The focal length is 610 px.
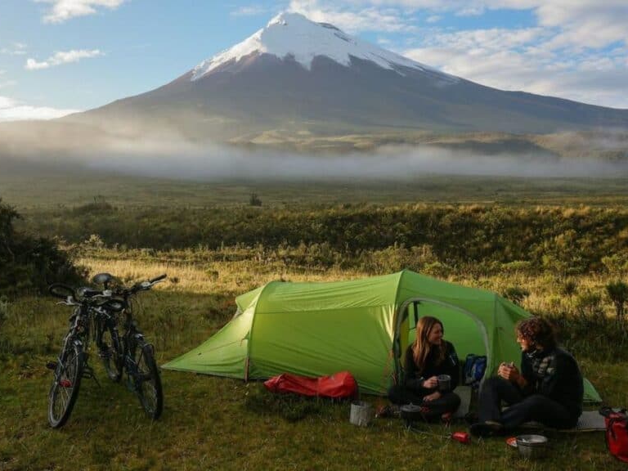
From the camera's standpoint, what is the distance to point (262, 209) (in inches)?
1335

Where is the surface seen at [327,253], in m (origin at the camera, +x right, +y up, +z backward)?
(0.51, -0.68, -23.60)

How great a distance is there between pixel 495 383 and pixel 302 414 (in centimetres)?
208

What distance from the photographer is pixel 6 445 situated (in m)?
5.78

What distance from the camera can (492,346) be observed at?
761 centimetres

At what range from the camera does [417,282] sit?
8158 mm

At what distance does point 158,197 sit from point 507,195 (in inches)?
1371

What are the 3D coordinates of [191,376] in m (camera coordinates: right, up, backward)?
(-1.67, -1.93, -8.23)

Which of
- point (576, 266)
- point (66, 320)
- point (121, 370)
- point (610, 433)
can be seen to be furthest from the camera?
point (576, 266)

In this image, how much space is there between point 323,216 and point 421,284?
802 inches

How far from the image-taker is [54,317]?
1153 centimetres

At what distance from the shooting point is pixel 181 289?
15.2 meters

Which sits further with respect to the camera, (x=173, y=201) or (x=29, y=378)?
(x=173, y=201)

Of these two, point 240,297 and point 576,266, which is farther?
point 576,266

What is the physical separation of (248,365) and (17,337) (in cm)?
437

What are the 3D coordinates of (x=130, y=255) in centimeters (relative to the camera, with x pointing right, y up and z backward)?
(-732, -80, -2382)

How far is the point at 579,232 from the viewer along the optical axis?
2378cm

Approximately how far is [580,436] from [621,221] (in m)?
19.9

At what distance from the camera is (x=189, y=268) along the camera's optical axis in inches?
773

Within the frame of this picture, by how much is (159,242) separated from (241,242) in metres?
4.09

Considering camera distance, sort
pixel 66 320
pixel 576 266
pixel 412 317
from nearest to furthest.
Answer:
pixel 412 317 < pixel 66 320 < pixel 576 266

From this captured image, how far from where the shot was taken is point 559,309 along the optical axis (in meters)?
11.8

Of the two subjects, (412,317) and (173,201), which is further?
(173,201)
